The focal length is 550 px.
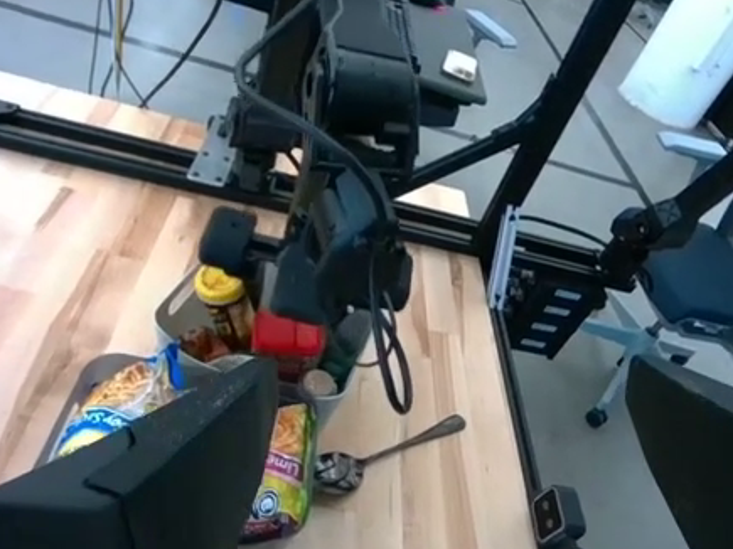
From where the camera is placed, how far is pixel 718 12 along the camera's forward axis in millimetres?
3429

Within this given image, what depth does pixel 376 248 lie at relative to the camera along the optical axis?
1.184ft

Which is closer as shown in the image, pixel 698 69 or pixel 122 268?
pixel 122 268

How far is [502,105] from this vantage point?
3.11 meters

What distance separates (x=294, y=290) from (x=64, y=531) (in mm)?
373

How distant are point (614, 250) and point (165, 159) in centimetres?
70.4

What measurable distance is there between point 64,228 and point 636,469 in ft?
5.76

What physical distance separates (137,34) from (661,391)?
321.3cm

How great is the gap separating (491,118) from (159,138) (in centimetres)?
243.0

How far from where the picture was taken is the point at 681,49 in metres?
3.68

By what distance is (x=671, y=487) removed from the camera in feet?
0.29

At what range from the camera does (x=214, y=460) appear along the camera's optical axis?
8.1 cm

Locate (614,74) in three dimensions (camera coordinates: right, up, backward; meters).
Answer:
(2.135, 1.723, -4.571)

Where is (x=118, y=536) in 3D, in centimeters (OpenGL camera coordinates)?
(-2.7, -2.8, -6.0)

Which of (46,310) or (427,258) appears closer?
(46,310)

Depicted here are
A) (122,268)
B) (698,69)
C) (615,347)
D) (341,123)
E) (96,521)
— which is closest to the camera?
(96,521)

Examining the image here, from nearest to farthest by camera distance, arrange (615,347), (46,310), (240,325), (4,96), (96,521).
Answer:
(96,521)
(240,325)
(46,310)
(4,96)
(615,347)

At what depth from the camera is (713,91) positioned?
376.9 centimetres

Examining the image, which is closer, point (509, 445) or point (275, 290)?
point (275, 290)

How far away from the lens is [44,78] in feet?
7.78

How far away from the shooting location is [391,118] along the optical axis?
1.253 ft

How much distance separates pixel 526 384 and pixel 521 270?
1103mm

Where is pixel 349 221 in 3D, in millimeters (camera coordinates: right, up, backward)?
(-10, 34, -357)
